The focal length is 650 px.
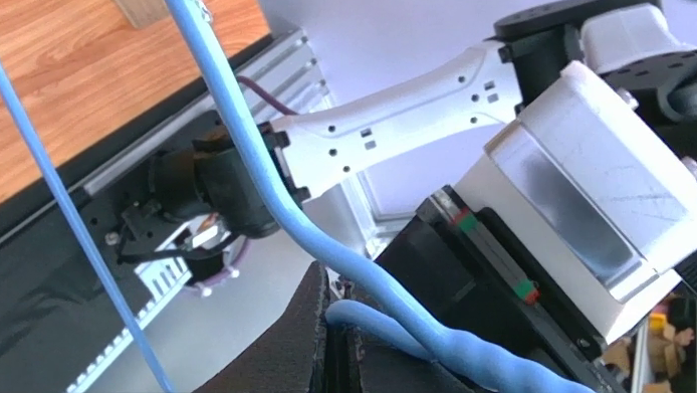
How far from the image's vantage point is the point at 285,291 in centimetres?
73.1

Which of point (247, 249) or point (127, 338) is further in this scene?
point (247, 249)

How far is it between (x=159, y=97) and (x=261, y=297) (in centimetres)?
23.4

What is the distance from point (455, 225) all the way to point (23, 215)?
404 millimetres

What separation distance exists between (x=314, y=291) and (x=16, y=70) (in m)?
0.46

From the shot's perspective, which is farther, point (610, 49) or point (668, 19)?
point (668, 19)

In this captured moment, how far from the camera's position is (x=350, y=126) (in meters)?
0.50

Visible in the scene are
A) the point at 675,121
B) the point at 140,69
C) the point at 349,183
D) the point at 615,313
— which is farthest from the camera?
the point at 349,183

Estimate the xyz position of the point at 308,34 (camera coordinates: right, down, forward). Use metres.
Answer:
(-0.050, -0.202, 0.817)

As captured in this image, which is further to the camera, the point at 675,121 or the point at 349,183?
the point at 349,183

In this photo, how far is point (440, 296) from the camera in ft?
0.58

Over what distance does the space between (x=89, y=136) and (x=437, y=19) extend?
0.40 meters

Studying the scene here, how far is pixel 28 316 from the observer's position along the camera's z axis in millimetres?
474

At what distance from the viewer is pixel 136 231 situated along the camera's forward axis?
550mm

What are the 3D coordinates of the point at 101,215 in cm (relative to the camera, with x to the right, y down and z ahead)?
(-20.1, 1.6, 52.8)

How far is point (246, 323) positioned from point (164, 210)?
165 millimetres

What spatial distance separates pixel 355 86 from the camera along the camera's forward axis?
833 mm

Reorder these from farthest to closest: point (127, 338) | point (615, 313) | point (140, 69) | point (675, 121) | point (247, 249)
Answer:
point (247, 249) > point (140, 69) > point (127, 338) > point (675, 121) > point (615, 313)

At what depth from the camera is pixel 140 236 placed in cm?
55.5

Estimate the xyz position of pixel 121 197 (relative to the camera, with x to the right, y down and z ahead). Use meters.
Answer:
(-0.191, 0.001, 0.544)

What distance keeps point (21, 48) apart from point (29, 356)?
0.764 ft

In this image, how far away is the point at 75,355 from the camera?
50.2cm

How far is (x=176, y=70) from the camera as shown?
0.63 meters
